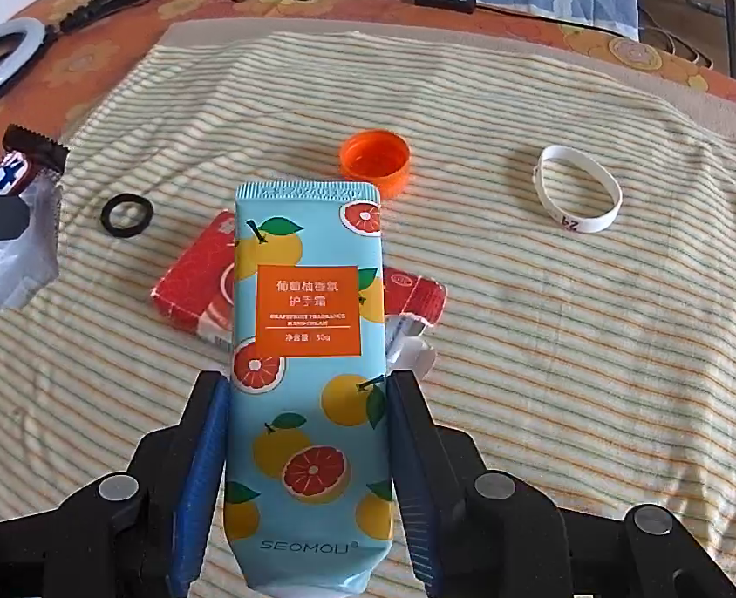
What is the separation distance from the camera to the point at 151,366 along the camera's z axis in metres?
0.285

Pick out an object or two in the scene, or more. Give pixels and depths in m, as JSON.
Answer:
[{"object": "capless blue hand-cream tube", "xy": [308, 278], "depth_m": 0.121}]

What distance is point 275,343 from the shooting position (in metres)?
0.114

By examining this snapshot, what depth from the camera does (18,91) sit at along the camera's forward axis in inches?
20.34

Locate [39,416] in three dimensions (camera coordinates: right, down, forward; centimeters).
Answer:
(-19.2, 7.5, 27.1)

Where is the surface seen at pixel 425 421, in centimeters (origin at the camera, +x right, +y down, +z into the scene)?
(1.1, 2.3, 10.0)

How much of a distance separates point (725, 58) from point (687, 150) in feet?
3.405

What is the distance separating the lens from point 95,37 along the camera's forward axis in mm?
570

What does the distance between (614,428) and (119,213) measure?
1.130 ft

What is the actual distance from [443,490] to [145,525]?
0.047 m

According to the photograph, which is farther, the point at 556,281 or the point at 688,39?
the point at 688,39

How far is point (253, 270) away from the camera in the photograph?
0.392ft

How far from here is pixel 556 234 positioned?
31.6 centimetres

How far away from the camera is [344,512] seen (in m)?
0.103

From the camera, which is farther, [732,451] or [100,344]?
[100,344]

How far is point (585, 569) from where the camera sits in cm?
6.9

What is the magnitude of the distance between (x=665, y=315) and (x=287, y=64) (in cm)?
36.1

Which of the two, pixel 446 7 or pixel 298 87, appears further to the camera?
pixel 446 7
